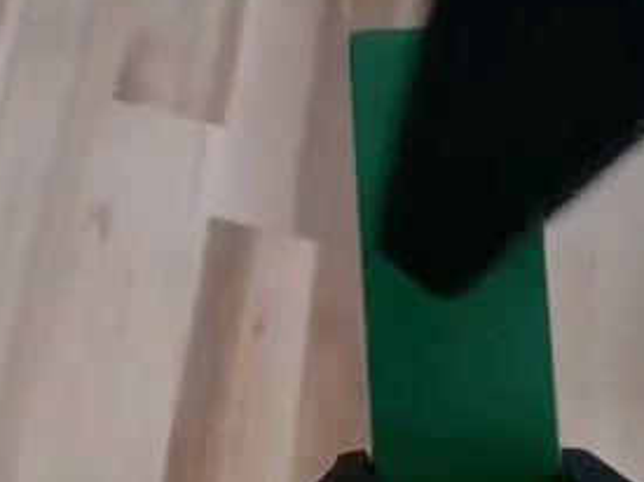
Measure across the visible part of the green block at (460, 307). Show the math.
True span: about 2.8 cm
Endpoints: (366, 314), (546, 301)
Span in the image = sqrt((546 - 366)^2 + (314 - 301)^2) = 180 px
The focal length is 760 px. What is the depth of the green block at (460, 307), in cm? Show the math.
Depth = focal length * true span / span in the image = 760 * 2.8 / 180 = 11.8 cm
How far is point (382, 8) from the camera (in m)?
0.353
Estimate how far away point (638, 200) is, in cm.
38.1
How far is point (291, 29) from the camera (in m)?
0.332
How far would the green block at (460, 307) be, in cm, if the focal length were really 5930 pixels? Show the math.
Depth = focal length * true span / span in the image = 5930 * 2.8 / 180 = 92.2 cm
